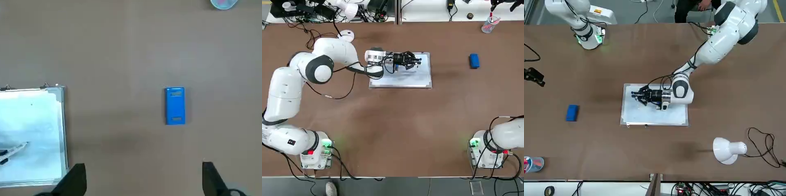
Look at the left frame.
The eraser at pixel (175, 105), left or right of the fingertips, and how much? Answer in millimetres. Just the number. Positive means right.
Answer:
+60
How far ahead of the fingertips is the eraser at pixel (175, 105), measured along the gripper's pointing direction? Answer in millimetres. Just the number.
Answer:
413
